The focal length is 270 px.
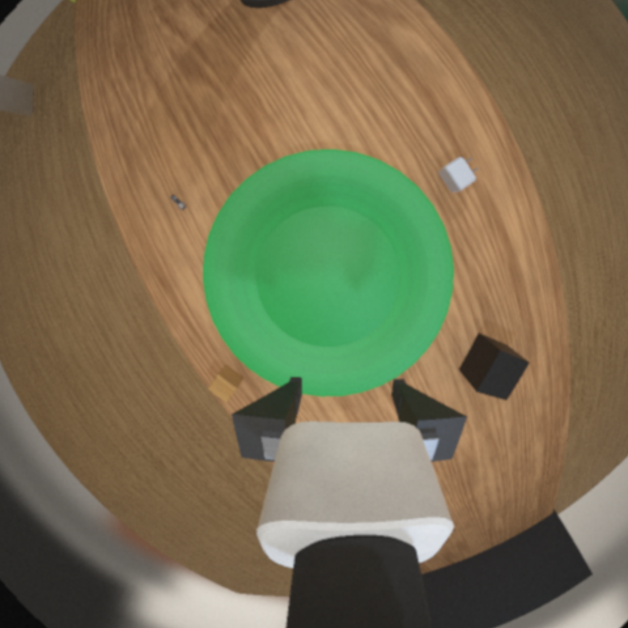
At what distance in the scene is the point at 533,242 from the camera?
24.9cm

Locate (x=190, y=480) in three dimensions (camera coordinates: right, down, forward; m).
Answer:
(-1.027, 1.360, 1.759)

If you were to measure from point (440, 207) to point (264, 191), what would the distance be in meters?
0.186

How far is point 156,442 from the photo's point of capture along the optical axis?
1.655 m

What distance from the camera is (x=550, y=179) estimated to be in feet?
2.996

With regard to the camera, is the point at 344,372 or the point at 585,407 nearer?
the point at 344,372

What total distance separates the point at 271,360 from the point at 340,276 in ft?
0.403

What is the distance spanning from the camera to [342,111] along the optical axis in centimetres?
23.0

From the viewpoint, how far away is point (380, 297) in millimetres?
284

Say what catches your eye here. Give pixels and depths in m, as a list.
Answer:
- cube (225,383): 0.304 m
- bolt (178,202): 0.266 m
- plug (457,174): 0.217 m
- plate (329,272): 0.280 m

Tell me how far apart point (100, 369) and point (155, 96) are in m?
1.977

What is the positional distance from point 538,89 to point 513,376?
69.02 inches

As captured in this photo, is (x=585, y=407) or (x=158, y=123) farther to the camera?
(x=585, y=407)

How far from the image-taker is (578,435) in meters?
1.408

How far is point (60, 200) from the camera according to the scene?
45.71 inches

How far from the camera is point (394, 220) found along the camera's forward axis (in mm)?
253

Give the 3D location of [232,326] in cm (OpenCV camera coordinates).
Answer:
(-9.2, 1.4, 29.4)

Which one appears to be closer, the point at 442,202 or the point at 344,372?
the point at 442,202
